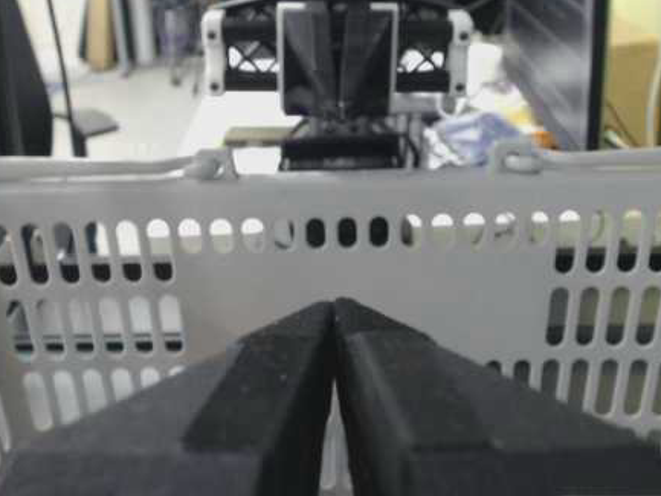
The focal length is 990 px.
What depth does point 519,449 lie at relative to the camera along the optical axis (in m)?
0.09

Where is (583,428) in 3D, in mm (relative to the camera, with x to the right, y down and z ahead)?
(24, 17, 92)

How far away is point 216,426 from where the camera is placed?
0.308ft

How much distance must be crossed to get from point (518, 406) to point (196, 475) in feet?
0.11

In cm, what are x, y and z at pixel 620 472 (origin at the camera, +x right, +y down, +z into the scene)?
(2.4, 1.9, 8.2)

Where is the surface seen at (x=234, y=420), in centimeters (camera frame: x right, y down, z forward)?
(-0.9, 1.7, 9.7)

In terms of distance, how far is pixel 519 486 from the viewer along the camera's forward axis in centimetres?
8.1

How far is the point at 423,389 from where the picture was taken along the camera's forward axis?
106mm

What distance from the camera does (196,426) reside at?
9.3cm

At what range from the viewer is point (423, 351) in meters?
0.12

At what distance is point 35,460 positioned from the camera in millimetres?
84

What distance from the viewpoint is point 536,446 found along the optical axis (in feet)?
0.29

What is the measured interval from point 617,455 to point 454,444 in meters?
0.01

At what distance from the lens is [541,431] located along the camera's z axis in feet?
0.30
